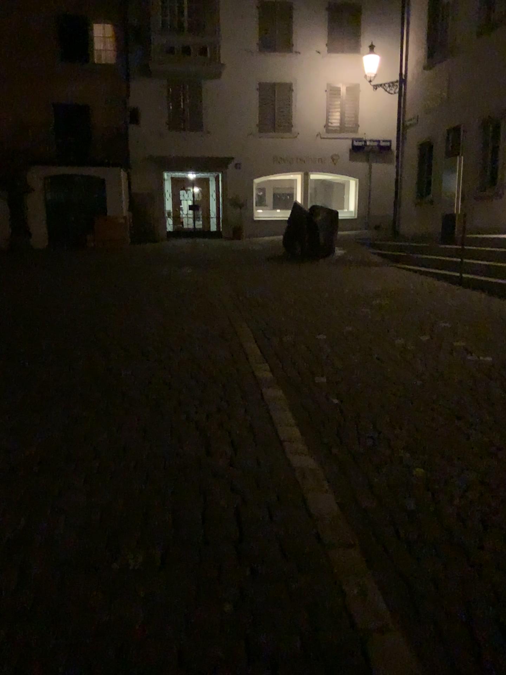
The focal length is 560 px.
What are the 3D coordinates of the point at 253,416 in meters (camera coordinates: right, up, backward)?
(0.01, -0.54, -3.48)

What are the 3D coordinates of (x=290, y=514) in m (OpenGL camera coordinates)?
(0.16, -0.79, -2.41)

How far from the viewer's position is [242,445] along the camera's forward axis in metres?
3.08

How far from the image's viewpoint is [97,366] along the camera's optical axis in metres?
4.38

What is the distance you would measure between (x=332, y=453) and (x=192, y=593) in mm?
1263

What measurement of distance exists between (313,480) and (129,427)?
1174 mm

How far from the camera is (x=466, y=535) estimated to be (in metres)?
2.27

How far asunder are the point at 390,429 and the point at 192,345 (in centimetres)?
222

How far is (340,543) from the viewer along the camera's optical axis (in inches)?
88.1

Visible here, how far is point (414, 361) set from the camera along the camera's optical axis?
4.48 meters

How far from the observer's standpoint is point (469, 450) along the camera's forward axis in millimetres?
2975

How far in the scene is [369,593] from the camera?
193 centimetres

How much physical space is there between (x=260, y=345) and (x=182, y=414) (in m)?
1.63

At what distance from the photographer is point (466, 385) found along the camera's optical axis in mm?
3949

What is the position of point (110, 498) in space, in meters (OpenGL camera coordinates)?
(-0.63, -0.75, -2.49)

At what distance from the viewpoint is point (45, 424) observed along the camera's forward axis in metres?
3.26
